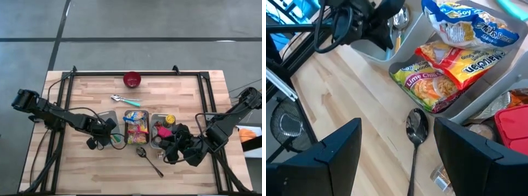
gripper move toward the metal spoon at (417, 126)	Right: 2.0 inches, down: 4.4 inches, forward: 7.6 inches
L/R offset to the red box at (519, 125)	Right: 6.0 inches
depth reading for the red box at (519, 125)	8.3 inches
